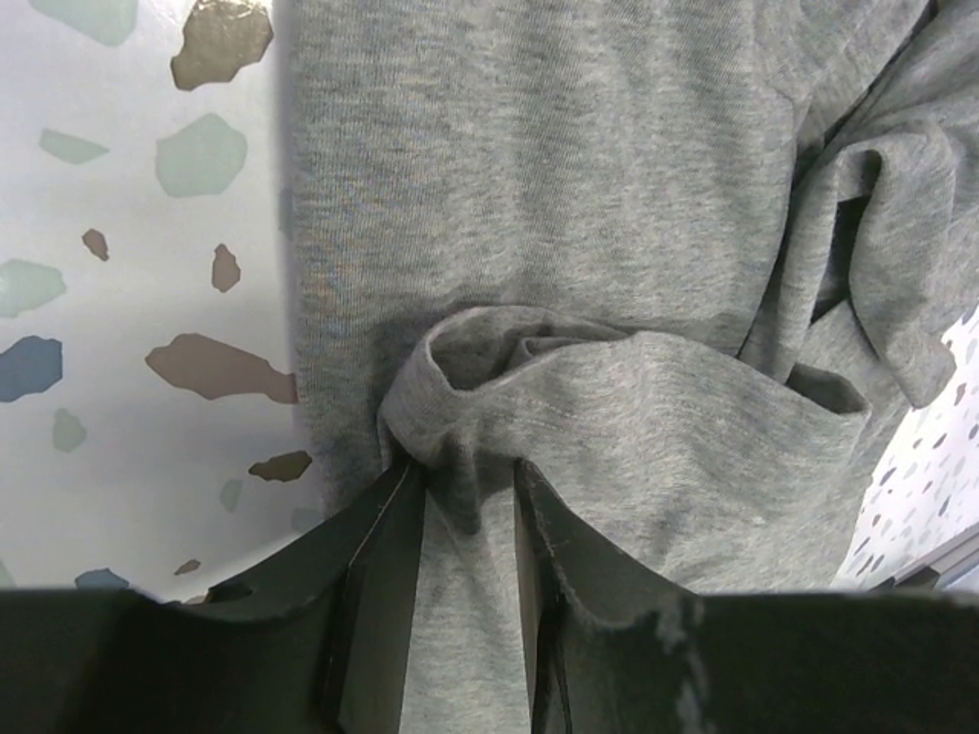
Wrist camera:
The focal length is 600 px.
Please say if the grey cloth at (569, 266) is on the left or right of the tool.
Right
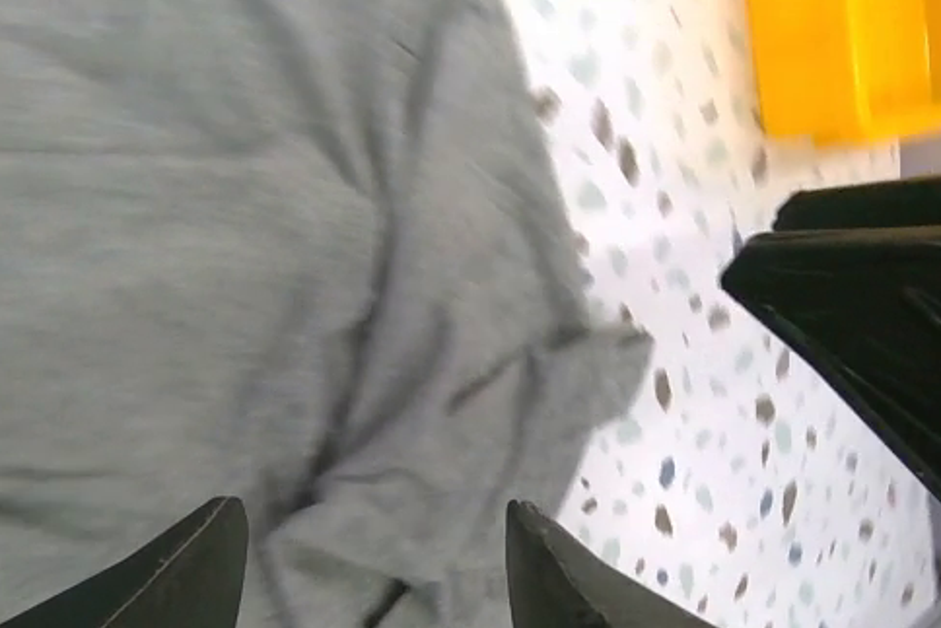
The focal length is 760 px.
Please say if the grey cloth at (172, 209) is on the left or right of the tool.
Left
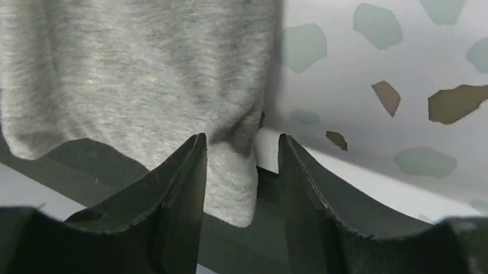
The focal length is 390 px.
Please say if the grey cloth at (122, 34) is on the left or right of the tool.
Left
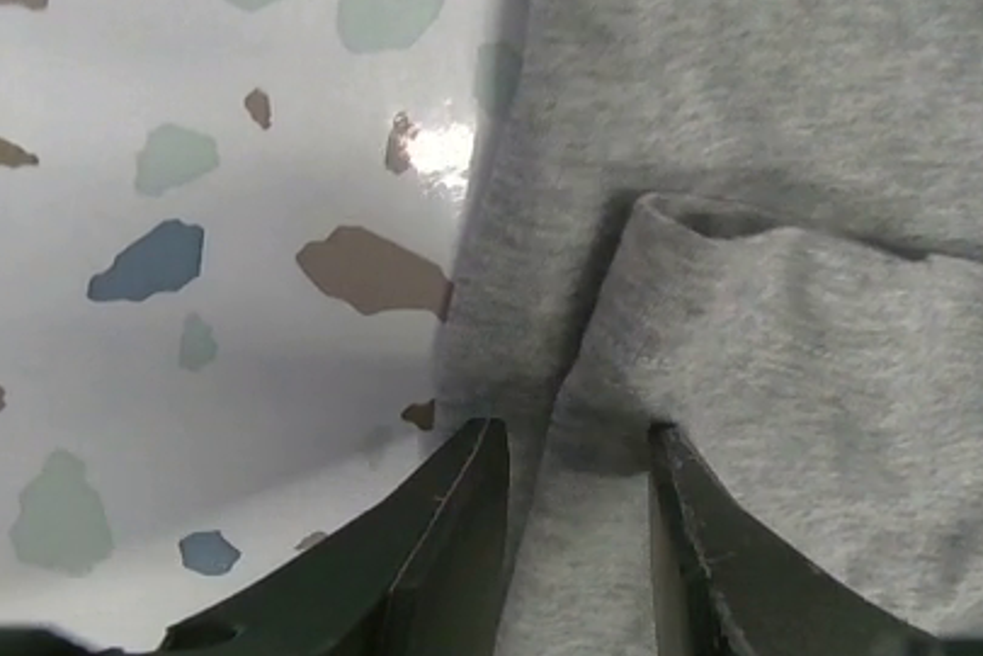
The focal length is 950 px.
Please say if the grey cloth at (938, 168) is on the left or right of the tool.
Right
